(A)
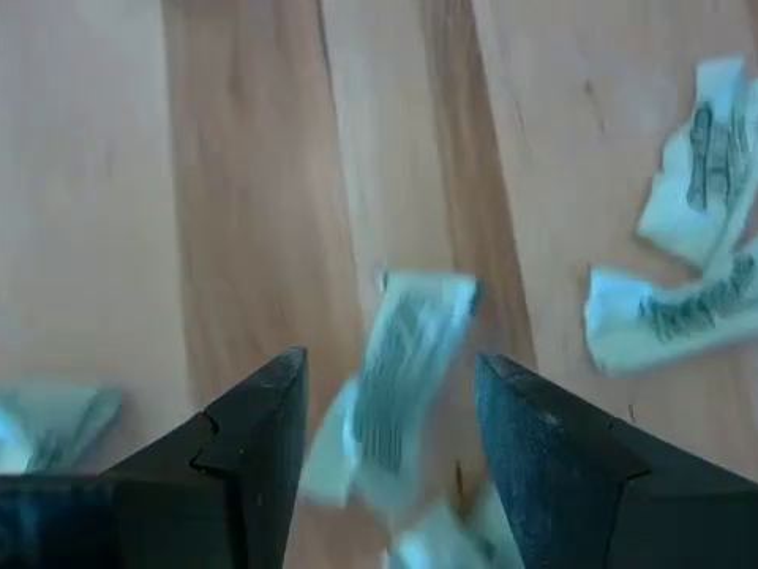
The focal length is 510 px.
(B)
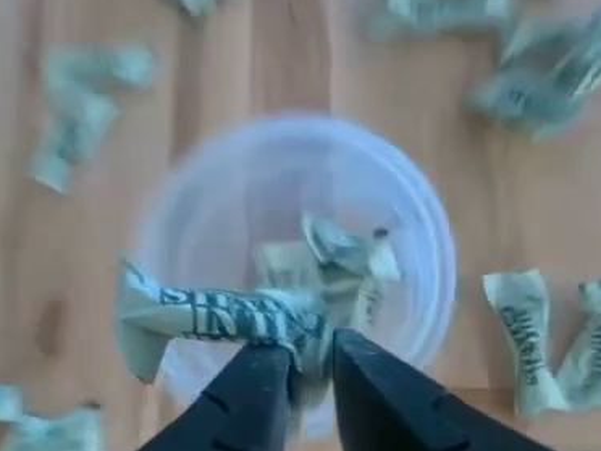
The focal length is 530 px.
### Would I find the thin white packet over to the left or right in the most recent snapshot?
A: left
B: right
B

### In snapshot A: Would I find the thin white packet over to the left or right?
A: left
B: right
B

